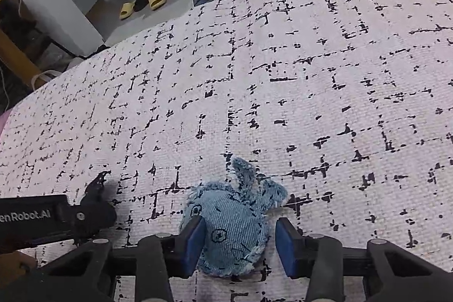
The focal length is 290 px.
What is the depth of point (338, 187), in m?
0.160
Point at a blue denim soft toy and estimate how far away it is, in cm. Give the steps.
Pixel: (236, 238)
Edge pixels: (205, 273), (250, 164)
Span in pixels = sqrt((250 - 205)^2 + (273 - 164)^2) = 118 px
Real span: about 6.6 cm
Distance from the camera = focal length * real span / span in pixels = 290 * 6.6 / 118 = 16.2 cm
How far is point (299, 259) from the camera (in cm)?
9.2
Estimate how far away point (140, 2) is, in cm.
171.9
